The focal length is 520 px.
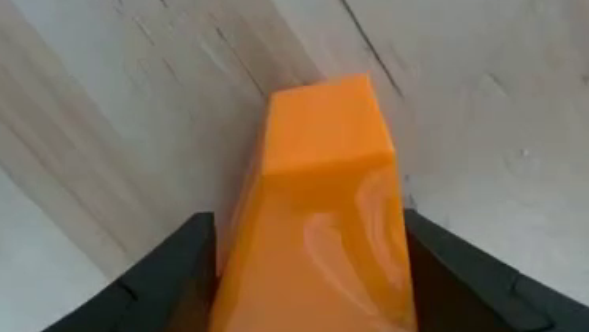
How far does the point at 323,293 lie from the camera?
87 mm

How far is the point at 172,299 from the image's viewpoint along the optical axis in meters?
0.069

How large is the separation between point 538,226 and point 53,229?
11.3cm

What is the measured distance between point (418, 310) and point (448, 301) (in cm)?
1.2

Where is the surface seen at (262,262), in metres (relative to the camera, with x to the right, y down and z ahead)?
(-0.005, 0.016, 0.086)

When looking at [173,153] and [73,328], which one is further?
[173,153]

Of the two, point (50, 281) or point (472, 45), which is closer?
point (472, 45)

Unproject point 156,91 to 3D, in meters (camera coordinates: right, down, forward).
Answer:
(-0.030, -0.016, 0.109)

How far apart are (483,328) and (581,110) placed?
5.7 centimetres

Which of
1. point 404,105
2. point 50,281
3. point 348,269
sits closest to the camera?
point 348,269

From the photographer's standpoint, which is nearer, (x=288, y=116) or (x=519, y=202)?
(x=288, y=116)

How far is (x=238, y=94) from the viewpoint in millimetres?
108

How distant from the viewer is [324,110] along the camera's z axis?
0.093 metres

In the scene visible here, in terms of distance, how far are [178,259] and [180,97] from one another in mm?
40

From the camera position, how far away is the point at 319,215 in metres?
0.082

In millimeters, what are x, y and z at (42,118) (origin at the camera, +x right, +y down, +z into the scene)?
(-57, -11, 113)

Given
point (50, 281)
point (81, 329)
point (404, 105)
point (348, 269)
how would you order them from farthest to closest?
point (50, 281) → point (404, 105) → point (348, 269) → point (81, 329)

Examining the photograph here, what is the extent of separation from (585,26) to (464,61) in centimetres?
2.2

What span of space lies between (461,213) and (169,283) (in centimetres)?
6.9

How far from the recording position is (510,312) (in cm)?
6.7

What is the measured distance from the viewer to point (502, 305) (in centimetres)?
6.8

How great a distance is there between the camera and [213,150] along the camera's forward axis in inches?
4.46

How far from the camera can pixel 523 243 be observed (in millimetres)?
118
